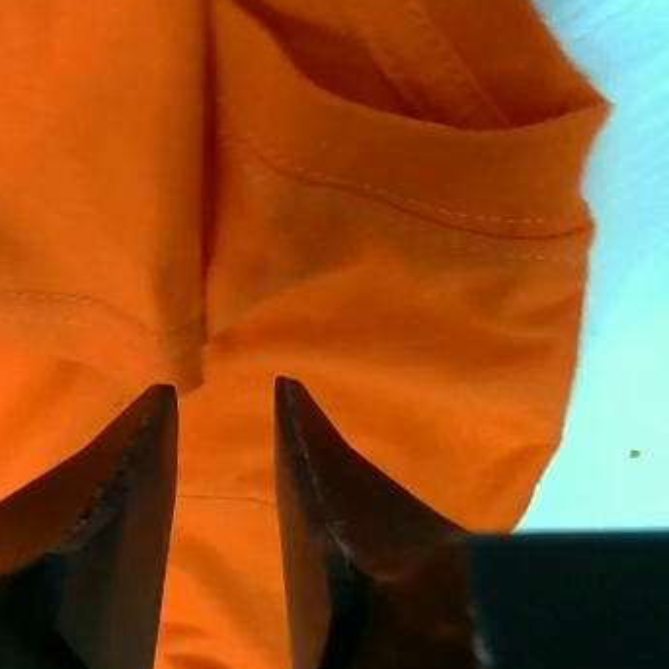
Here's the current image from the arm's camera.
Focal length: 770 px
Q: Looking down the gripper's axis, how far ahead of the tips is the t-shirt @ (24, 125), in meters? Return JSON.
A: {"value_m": 0.043}
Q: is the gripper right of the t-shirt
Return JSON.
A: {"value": true}
